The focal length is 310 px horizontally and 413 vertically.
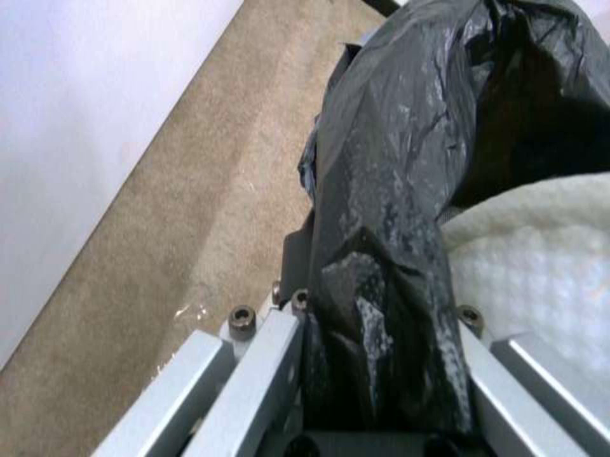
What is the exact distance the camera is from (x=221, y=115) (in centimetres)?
63.1

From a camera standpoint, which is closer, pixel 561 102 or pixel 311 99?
pixel 561 102

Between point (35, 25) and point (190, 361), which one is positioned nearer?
point (190, 361)

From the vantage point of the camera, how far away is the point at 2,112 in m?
0.250

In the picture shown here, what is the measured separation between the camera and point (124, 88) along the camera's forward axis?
0.405 metres

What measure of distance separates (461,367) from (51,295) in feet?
1.574

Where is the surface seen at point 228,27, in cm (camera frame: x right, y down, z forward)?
(-18.6, -36.1, 74.8)

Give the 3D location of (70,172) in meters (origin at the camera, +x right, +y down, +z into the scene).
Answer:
(-0.269, -0.046, 0.351)

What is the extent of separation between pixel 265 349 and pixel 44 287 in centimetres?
42.1

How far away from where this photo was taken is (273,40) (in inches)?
31.33

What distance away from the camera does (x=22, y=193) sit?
0.295 meters

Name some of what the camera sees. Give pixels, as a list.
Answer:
- black liner (382, 254)

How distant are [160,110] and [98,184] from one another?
0.156 m

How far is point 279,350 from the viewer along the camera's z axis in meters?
0.086

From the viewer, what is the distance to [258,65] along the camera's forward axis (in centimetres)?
73.5

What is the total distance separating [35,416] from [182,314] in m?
0.178

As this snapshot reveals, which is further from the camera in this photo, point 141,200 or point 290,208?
point 290,208

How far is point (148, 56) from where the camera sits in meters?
0.436
